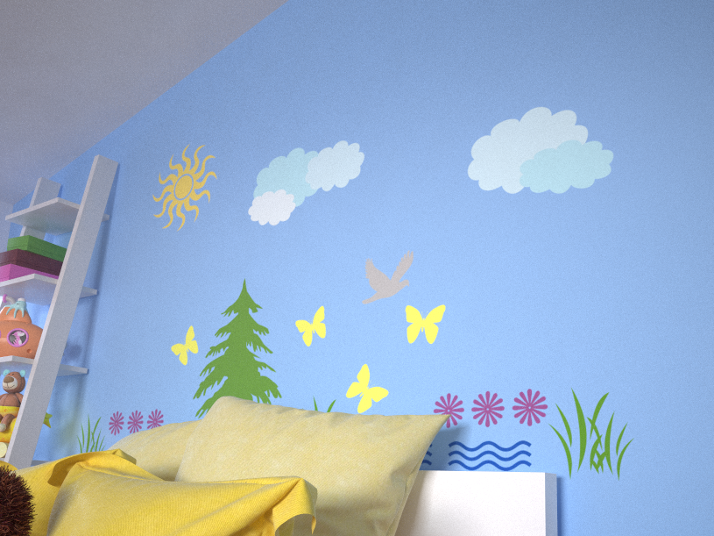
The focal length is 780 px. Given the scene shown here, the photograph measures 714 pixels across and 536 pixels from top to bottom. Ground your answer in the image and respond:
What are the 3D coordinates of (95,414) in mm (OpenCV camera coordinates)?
(-844, 472, 2499)

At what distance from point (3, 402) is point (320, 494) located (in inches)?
56.9

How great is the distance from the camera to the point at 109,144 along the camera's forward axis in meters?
2.85

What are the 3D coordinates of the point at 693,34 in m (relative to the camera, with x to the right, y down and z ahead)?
(0.67, -0.46, 1.55)

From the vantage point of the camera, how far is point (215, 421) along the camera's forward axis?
169 centimetres

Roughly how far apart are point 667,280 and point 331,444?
712mm

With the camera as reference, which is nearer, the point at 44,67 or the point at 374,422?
the point at 374,422

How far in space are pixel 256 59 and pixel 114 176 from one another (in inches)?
27.6

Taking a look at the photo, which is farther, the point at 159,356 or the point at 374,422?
the point at 159,356

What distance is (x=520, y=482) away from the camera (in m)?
1.44

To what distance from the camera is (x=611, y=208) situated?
156 cm

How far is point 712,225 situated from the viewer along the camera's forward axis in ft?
4.67

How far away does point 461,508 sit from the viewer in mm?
1503

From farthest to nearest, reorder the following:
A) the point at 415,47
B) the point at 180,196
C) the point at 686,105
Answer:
the point at 180,196
the point at 415,47
the point at 686,105

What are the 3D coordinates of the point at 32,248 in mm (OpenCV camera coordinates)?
(-1107, -64, 2682)

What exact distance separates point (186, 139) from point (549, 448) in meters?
1.60

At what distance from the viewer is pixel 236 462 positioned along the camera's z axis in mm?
1522

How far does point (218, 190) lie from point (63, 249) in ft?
2.52

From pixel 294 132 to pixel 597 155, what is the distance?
0.93 meters

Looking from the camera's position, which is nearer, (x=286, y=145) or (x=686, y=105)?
(x=686, y=105)

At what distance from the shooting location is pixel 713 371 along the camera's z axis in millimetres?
1356

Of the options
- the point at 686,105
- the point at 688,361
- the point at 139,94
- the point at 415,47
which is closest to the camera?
the point at 688,361

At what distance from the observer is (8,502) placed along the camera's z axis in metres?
1.25
